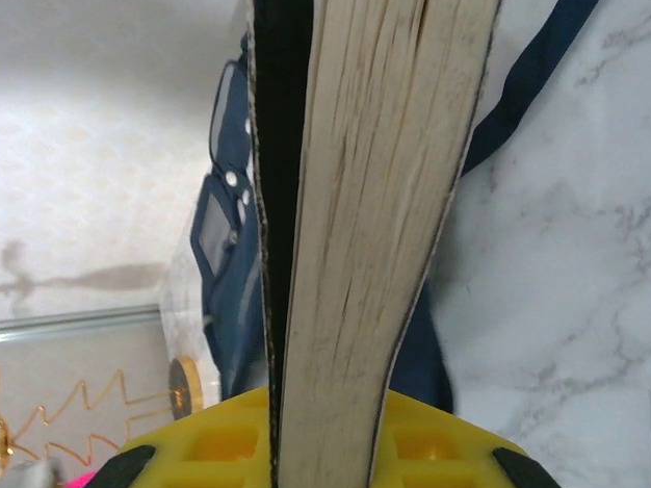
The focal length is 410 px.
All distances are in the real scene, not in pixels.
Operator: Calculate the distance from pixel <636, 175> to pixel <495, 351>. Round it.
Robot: 13 centimetres
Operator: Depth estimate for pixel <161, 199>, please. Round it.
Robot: 69 centimetres
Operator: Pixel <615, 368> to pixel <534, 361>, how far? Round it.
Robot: 4 centimetres
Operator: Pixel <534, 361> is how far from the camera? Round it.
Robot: 24 centimetres
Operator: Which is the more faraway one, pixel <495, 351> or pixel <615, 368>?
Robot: pixel <495, 351>
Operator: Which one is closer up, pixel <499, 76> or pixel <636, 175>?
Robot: pixel <636, 175>
